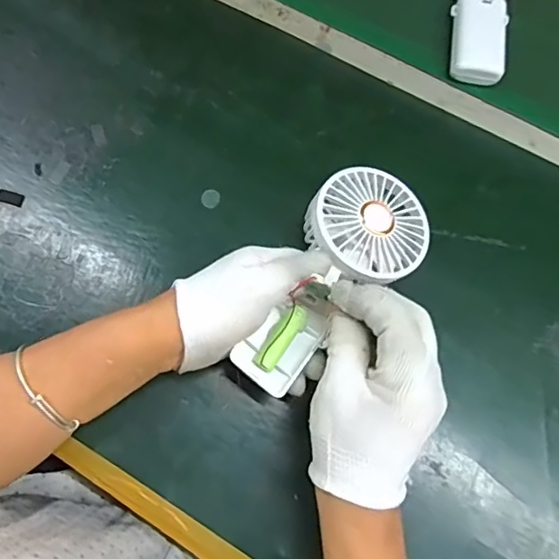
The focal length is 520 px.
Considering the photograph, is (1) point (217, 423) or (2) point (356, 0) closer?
(1) point (217, 423)

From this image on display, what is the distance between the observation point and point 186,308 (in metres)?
0.32

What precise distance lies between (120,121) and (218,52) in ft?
0.37

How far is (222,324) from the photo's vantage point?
33.0cm

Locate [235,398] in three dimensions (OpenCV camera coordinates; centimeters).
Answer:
(-3.5, 8.7, 39.8)

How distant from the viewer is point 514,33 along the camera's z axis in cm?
61.5

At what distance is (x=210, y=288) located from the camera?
0.33 metres

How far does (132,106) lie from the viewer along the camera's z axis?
0.44 metres

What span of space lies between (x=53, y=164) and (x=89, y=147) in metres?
0.03

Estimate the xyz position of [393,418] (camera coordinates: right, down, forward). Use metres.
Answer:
(0.061, 0.076, 0.308)

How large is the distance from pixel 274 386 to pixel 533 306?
219 millimetres

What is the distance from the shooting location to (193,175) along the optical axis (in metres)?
0.43

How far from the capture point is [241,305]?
0.33 m

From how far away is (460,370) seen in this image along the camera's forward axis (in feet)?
1.37

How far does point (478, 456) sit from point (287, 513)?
0.468 feet

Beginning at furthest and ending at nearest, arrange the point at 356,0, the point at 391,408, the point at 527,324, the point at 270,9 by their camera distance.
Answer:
1. the point at 356,0
2. the point at 270,9
3. the point at 527,324
4. the point at 391,408

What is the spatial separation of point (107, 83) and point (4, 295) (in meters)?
0.21

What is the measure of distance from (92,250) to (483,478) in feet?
1.10

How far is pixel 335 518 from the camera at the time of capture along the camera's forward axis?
328 mm

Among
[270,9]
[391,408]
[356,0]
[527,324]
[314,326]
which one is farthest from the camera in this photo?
[356,0]

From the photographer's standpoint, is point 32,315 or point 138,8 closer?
point 32,315

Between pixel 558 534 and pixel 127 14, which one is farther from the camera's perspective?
pixel 127 14

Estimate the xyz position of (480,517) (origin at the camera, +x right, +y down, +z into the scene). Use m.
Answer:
(0.136, 0.163, 0.399)
